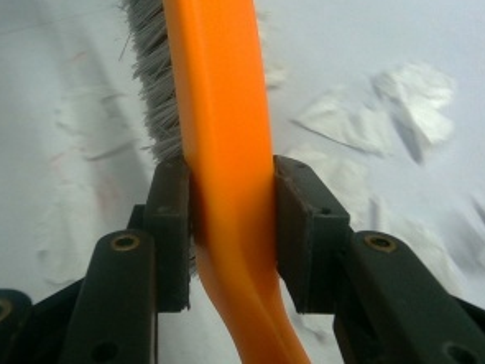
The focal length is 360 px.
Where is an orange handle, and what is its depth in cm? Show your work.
Position in the image: (229, 124)
Edge pixels: (192, 172), (272, 160)
Apparent span = √((272 - 192)² + (172 - 160)²) = 81 px
True span ≈ 2.1 cm
Distance = focal length · true span / apparent span = 360 · 2.1 / 81 = 9.3 cm
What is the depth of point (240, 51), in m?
0.089
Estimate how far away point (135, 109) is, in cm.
23.5
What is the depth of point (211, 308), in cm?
18.4
